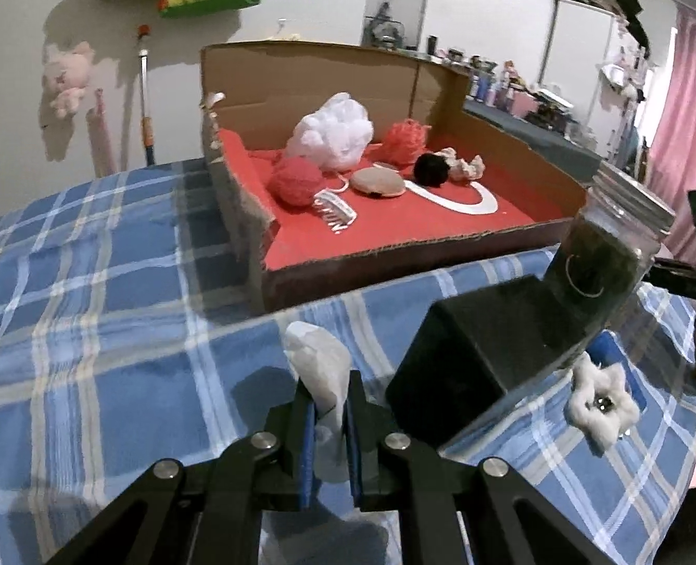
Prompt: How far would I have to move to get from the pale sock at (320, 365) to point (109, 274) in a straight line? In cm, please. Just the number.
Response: 17.2

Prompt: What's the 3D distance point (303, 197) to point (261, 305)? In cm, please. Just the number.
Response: 11.2

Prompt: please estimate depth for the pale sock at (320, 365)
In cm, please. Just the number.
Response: 10.2

